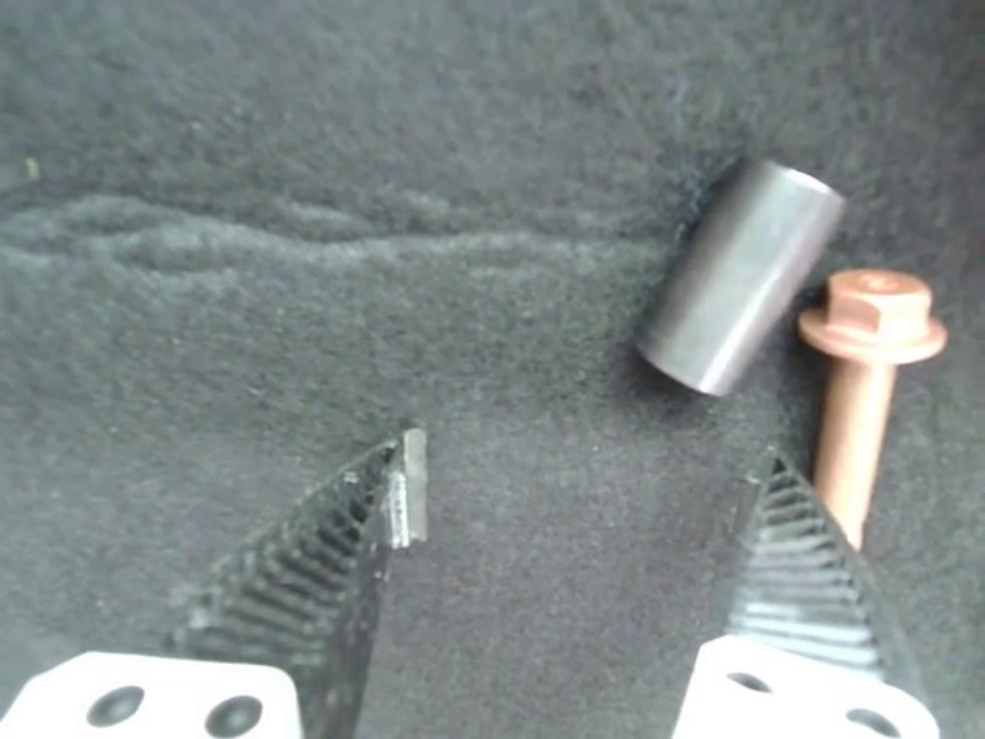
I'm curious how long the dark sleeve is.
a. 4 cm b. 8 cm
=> a
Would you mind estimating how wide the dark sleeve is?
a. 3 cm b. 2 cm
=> b
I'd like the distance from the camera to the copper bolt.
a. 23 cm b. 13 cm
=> b
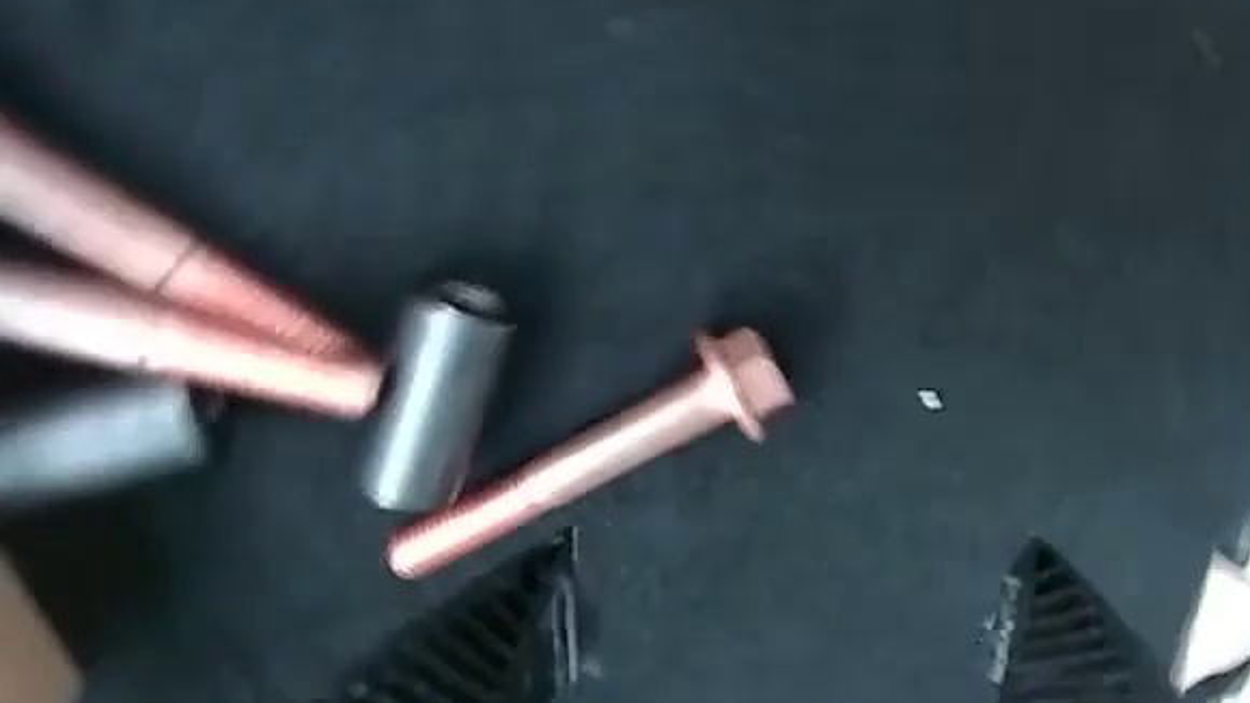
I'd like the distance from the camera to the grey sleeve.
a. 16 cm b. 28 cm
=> a
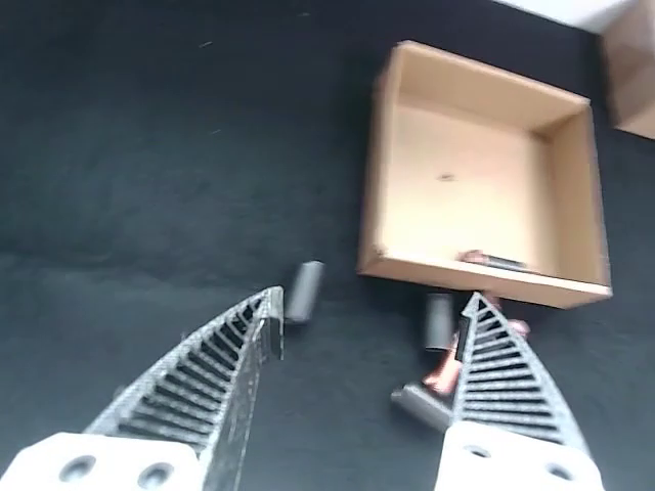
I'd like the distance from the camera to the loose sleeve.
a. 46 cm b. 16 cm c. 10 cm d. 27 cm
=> d
